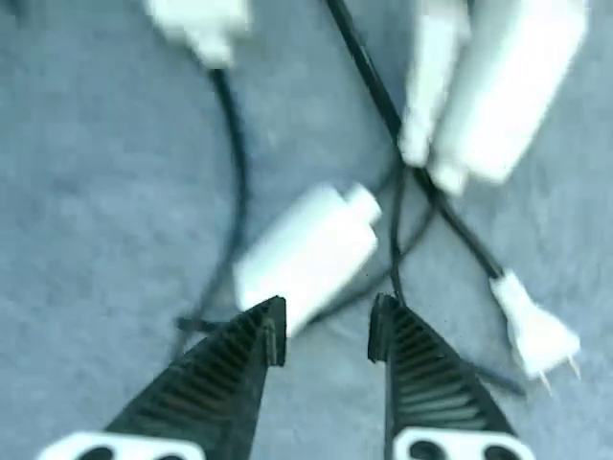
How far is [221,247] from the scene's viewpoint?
0.547 feet

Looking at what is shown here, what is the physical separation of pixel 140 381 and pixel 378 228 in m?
0.121

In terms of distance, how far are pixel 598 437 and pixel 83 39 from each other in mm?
265

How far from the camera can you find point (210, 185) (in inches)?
6.24

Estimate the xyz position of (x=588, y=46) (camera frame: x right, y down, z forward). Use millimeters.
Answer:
(90, -63, 147)

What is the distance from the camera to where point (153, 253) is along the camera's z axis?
16.7 centimetres

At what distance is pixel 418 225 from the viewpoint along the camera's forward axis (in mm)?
172

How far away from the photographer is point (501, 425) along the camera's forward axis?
8.3 cm

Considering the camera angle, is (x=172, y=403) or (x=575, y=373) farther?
(x=575, y=373)

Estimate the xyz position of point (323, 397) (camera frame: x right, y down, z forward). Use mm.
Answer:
(0, 75, 195)

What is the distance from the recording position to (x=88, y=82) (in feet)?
0.484

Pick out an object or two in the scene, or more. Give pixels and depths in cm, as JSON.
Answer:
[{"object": "grey bench", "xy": [86, 241], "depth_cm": 16.6}, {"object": "loose two-prong plug", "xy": [535, 334], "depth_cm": 17.4}, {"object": "white connector", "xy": [306, 255], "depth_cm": 14.6}]

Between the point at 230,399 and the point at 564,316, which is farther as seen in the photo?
the point at 564,316

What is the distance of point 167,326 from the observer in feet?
0.593

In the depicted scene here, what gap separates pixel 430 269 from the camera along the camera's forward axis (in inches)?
6.99

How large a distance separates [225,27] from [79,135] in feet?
0.214

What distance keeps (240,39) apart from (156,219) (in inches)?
2.83

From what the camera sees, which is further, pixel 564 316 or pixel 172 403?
pixel 564 316
